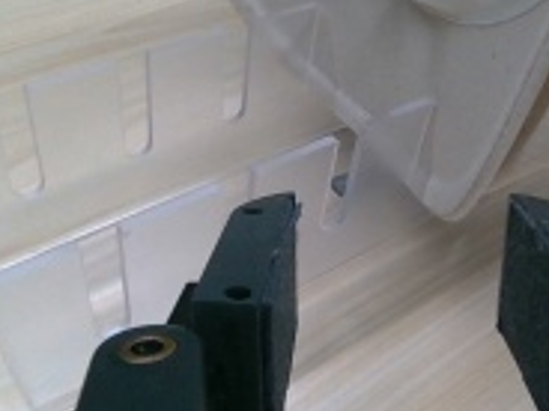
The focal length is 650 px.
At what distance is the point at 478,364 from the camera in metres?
0.216

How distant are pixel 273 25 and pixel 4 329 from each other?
0.139m

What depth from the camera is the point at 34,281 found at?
0.527 feet

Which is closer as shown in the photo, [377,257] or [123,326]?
[123,326]

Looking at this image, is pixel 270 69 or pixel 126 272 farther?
pixel 270 69

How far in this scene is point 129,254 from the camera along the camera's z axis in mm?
173

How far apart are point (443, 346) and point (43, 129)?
0.493 feet

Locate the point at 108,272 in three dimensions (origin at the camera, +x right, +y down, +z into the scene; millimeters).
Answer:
(-42, 18, 173)

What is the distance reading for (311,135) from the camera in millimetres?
288

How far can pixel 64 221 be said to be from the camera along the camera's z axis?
0.243 metres

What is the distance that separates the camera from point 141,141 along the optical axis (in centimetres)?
24.6

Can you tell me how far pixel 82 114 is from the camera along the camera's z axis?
0.219 m

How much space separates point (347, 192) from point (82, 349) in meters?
0.093

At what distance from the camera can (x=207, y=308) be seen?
81 mm

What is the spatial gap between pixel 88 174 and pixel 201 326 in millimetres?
165

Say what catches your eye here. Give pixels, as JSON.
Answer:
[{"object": "clear slotted plastic sheet", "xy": [99, 192]}]

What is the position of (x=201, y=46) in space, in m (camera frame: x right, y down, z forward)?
(-0.024, -0.053, 0.226)

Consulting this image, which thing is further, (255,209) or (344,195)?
(344,195)
